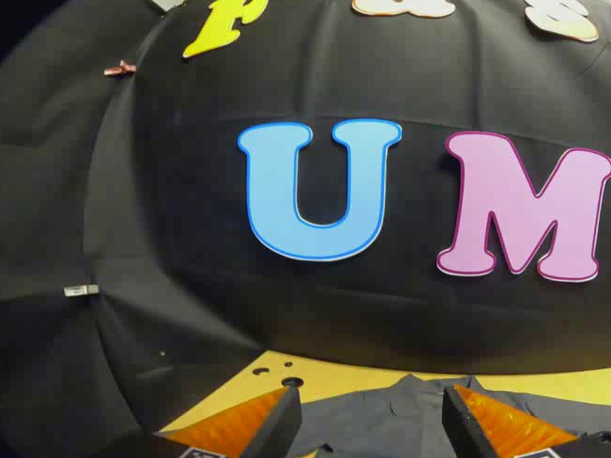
> What is the distance between the camera and the yellow tabletop @ [356, 378]?
60.8 cm
> From the spot at [260, 334], how far is the spot at [538, 430]?
75.2 cm
> Could you estimate how far the spot at [288, 429] is from the camera?
11.7 cm
